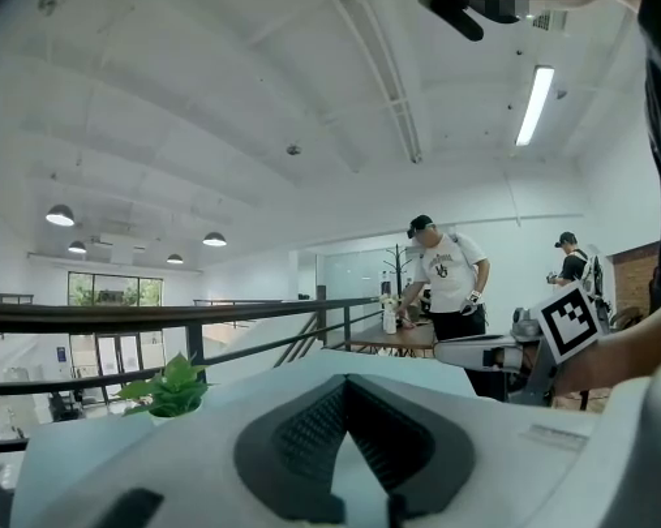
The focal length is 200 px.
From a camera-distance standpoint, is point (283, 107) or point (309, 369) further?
point (283, 107)

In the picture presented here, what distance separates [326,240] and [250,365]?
269.6 cm

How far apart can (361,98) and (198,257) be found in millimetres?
6673

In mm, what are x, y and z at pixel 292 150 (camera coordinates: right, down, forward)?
(-497, -1475, 2377)

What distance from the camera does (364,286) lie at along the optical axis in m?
4.90

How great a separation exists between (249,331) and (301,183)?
3.49 meters

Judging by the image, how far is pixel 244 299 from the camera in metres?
5.20

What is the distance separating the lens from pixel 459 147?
111.86 inches

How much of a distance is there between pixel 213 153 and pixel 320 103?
2.15 m

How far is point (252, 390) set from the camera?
21.93 inches

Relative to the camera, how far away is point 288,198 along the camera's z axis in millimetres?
4648

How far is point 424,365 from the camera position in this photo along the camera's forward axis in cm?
72.0

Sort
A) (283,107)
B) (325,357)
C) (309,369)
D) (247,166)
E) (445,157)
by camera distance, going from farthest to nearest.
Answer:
1. (247,166)
2. (445,157)
3. (283,107)
4. (325,357)
5. (309,369)

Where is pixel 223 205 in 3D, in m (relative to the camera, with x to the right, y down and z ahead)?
(-2.821, -1.577, 4.829)

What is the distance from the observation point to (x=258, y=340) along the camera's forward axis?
98.16 inches

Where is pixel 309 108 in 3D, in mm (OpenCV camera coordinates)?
(-325, -2269, 2495)

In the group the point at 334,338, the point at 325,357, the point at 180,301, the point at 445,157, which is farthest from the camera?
the point at 180,301

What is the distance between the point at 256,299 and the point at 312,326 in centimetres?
205.6

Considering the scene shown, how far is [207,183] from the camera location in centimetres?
383.2

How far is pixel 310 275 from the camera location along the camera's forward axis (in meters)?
5.46

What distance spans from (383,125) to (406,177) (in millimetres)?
1024

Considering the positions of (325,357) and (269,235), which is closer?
(325,357)

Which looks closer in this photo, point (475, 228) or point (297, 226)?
point (475, 228)
